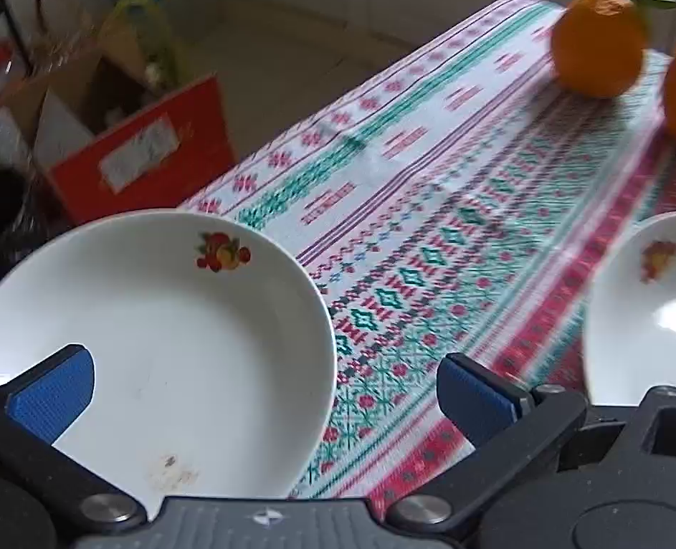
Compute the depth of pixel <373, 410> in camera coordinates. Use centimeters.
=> 23.2 centimeters
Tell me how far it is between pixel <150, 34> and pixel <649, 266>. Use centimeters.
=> 120.4 centimeters
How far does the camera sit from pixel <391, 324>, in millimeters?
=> 259 millimeters
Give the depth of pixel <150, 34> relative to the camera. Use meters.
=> 1.122 meters
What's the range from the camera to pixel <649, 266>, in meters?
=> 0.247 meters
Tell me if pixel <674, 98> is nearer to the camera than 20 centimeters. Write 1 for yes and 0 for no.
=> 0
